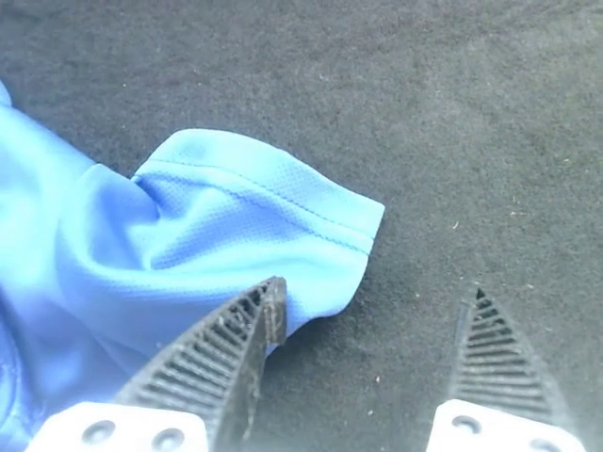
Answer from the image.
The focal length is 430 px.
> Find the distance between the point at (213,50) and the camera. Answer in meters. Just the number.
0.179
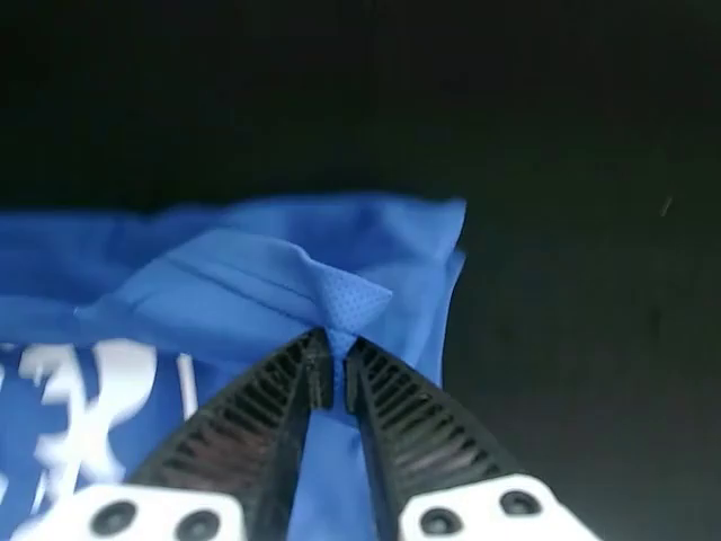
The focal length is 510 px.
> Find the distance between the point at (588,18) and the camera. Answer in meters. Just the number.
0.278
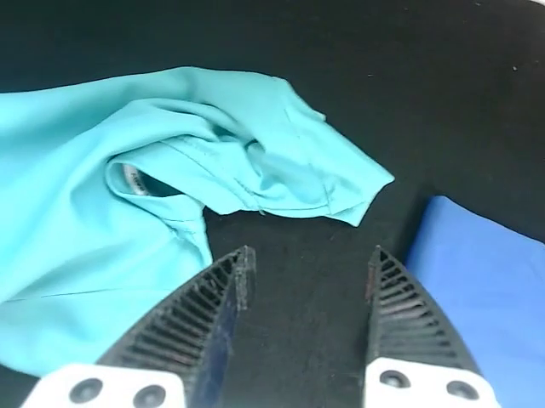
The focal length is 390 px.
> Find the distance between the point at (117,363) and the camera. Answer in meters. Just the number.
0.083
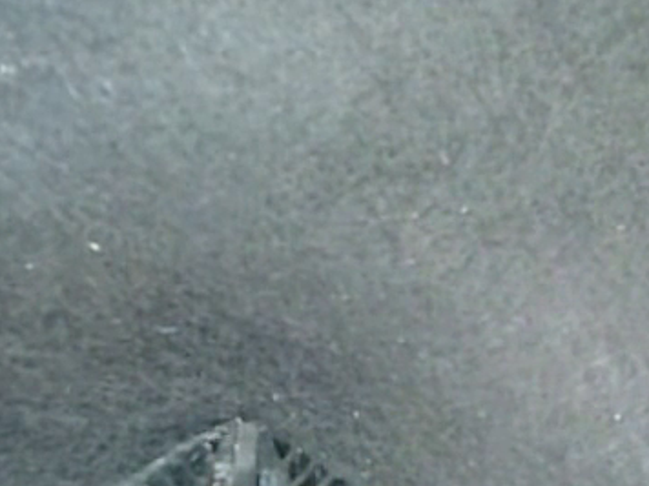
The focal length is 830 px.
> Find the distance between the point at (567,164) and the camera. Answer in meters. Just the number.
0.133
